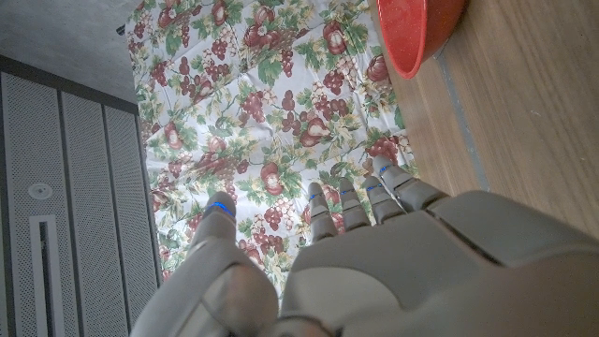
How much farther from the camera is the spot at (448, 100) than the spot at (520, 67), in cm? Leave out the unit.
12.4

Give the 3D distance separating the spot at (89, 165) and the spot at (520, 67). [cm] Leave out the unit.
168.0

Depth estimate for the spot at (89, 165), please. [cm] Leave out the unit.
116.0

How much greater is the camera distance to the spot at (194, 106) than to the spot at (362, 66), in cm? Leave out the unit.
12.7

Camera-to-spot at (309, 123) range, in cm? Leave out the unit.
61.6

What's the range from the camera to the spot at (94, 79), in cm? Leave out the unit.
121.5

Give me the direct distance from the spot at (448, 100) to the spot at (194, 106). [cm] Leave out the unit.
70.9

